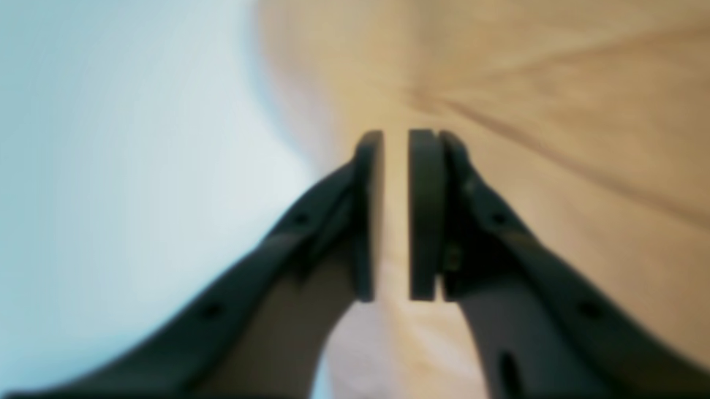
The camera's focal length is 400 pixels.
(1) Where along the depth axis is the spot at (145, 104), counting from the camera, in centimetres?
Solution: 21.7 cm
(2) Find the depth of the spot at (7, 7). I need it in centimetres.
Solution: 26.6 cm
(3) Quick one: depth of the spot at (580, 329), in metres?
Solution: 0.055 m
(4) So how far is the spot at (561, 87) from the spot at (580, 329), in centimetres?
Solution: 12.9 cm
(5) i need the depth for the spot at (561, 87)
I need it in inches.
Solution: 6.0 in
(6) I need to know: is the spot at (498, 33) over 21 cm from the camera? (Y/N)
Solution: N
